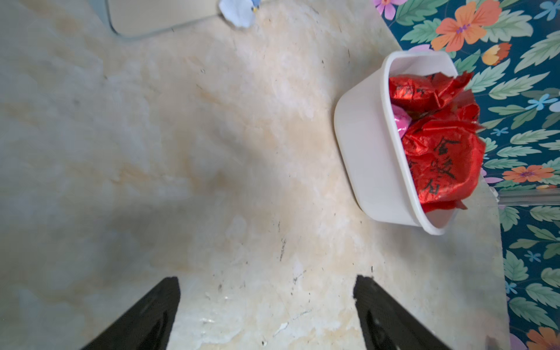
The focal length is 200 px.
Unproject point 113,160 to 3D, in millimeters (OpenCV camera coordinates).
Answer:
(-89, -8, 110)

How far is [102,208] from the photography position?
4.11 inches

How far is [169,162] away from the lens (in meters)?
0.125

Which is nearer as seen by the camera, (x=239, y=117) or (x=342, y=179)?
(x=239, y=117)

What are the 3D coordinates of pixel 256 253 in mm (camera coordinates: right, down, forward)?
(-12, 55, 149)

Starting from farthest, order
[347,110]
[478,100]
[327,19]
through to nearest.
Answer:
[478,100]
[327,19]
[347,110]

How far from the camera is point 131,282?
0.107m

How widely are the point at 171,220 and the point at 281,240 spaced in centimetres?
8.5

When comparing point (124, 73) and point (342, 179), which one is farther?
point (342, 179)

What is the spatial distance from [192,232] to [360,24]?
0.341 metres

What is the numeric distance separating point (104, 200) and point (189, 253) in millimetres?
54

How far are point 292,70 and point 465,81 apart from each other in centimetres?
15.8

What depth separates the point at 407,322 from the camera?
0.064 m

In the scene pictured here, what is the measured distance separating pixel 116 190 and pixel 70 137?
0.108ft

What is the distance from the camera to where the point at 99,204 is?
0.104 m

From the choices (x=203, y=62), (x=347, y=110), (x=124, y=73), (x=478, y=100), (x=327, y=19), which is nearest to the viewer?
(x=124, y=73)

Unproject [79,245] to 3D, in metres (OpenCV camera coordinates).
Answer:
(-0.097, 0.033, 0.098)

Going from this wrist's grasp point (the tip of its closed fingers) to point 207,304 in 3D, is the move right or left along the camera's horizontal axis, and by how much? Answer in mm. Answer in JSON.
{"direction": "left", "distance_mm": 42}

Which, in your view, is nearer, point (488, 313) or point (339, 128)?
point (339, 128)

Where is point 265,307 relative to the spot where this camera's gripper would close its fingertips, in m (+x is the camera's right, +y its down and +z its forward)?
(-0.005, 0.042, 0.051)

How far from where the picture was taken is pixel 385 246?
0.801 ft

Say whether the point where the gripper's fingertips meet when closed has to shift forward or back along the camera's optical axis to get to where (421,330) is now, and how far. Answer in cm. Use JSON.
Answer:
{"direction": "back", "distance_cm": 3.4}

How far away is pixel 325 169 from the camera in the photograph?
0.204m

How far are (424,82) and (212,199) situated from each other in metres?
0.218

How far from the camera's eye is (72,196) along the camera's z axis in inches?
3.90

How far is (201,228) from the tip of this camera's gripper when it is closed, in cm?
6.1

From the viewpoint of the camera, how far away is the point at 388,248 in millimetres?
248
